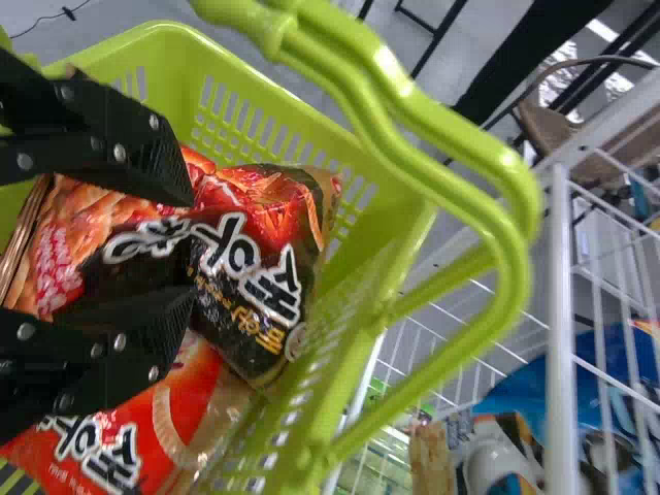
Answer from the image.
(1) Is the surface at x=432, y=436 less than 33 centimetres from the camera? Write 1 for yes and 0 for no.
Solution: 0
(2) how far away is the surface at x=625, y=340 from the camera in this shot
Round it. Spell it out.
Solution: Thirty-two centimetres.
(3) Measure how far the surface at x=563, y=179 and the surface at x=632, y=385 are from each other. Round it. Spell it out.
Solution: Sixteen centimetres.
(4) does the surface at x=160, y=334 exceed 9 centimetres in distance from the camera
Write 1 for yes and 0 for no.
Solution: 1
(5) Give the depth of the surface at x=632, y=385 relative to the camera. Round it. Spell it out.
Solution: Thirty centimetres.
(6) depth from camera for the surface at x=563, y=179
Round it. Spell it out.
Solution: Thirty-one centimetres.
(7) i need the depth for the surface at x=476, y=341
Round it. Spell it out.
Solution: Twelve centimetres.
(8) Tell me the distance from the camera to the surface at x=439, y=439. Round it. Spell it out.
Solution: Forty-one centimetres.
